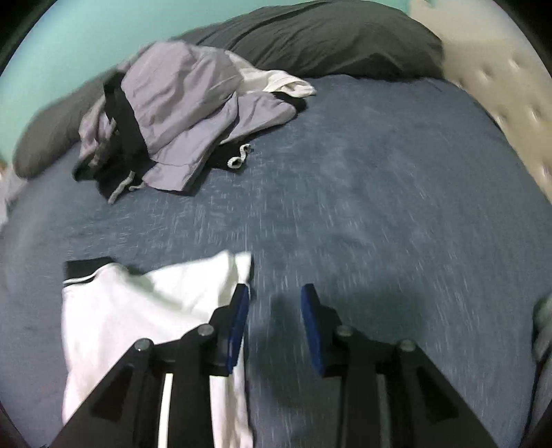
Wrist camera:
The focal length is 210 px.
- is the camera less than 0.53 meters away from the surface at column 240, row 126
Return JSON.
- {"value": true}
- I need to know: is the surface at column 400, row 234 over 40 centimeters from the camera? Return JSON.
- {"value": false}
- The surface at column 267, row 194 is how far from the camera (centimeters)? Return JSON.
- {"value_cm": 23.4}
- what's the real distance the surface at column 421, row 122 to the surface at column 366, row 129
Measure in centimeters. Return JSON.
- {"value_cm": 14.1}
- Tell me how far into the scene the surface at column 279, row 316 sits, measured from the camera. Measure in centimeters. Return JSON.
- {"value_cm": 16.0}
